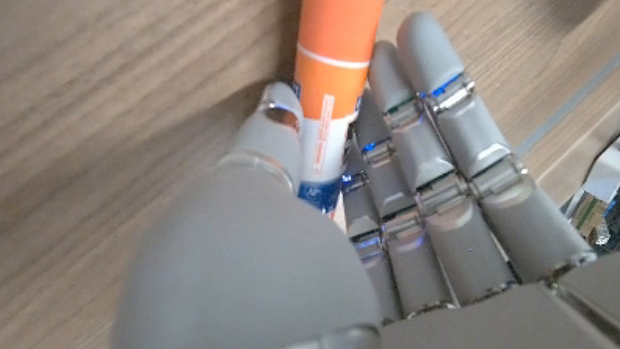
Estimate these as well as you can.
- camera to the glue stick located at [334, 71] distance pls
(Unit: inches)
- 4.7 in
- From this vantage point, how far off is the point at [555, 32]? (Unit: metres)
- 0.256 m
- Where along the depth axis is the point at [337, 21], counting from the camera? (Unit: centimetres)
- 11.4 cm
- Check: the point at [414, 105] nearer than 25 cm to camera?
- Yes
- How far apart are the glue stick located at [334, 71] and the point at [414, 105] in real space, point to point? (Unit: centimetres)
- 2.9 cm
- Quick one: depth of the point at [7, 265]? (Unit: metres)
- 0.125 m
